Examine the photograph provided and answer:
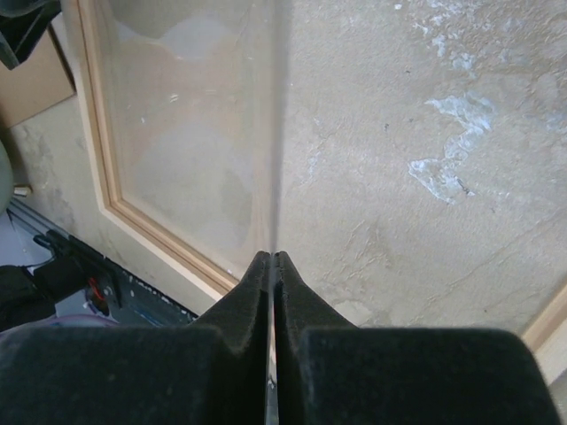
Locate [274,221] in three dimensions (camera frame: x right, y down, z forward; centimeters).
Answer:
(-0.8, 0.8, 30.8)

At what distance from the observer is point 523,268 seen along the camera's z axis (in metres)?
0.206

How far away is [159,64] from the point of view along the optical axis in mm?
312

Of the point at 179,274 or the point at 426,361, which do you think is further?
the point at 179,274

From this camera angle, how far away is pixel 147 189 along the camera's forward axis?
0.404 m

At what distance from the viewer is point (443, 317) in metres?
0.249

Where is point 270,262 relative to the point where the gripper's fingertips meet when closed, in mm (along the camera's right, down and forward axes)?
(0, -1, -23)

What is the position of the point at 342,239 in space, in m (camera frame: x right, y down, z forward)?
(0.041, 0.019, 0.273)

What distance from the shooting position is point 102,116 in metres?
0.385

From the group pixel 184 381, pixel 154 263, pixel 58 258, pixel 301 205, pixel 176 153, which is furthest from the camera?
pixel 58 258

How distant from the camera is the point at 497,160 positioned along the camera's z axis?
19.2 cm

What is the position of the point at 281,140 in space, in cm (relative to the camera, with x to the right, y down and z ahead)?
(-0.2, -5.0, 26.9)

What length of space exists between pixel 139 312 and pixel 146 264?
0.116 metres

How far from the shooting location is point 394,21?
193mm

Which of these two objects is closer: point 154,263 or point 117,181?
point 117,181

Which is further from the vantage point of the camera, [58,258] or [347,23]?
[58,258]

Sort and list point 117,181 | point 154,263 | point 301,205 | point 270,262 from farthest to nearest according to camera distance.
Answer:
point 154,263 → point 117,181 → point 301,205 → point 270,262

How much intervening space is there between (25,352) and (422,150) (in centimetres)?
21.1

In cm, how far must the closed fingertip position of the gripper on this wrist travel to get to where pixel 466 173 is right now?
12.0

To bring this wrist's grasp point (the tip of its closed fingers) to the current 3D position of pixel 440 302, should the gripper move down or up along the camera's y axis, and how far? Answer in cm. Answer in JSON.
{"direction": "down", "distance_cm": 4.0}

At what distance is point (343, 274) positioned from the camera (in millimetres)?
286

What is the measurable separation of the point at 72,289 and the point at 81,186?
0.590 ft

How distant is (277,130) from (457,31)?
125 millimetres

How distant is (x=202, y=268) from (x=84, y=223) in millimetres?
266

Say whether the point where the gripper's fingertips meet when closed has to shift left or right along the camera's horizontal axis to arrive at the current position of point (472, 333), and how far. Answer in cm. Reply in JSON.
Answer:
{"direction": "right", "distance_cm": 2.1}

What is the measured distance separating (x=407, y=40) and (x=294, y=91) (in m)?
0.076

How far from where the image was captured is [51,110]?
465mm
